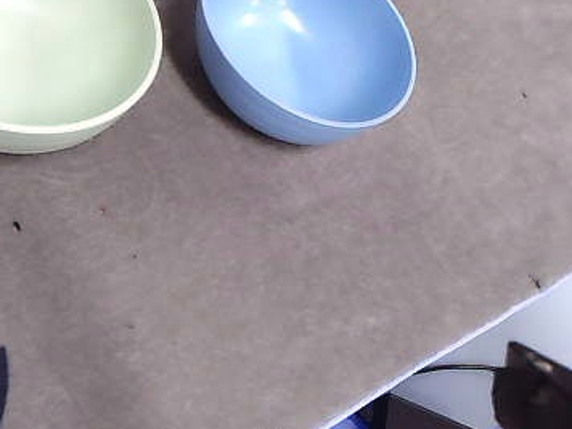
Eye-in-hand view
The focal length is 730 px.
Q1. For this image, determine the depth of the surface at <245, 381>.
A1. ~36.2 cm

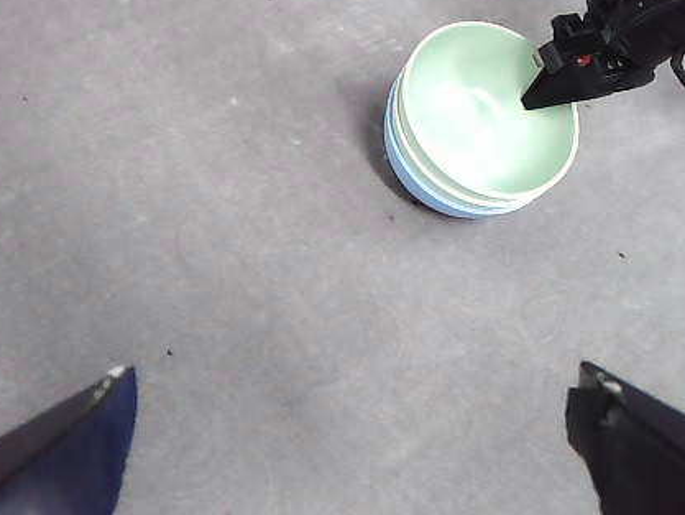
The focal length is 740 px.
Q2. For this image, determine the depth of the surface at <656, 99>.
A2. ~68.9 cm

